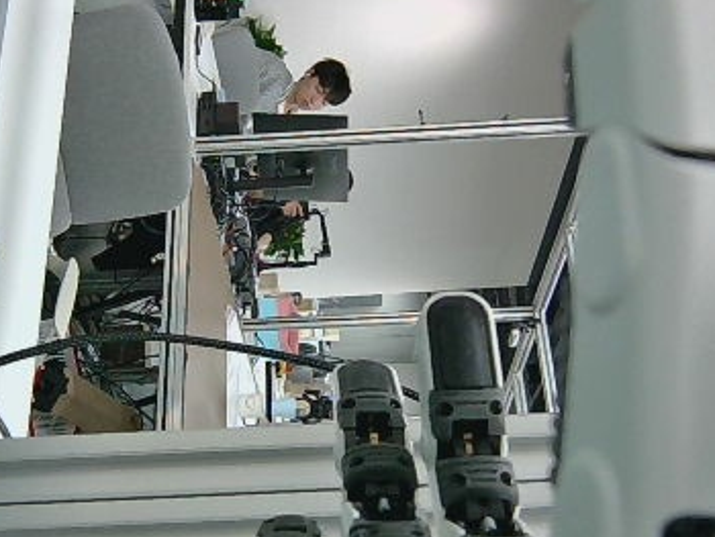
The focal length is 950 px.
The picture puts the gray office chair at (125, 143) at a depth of 71.2 inches.
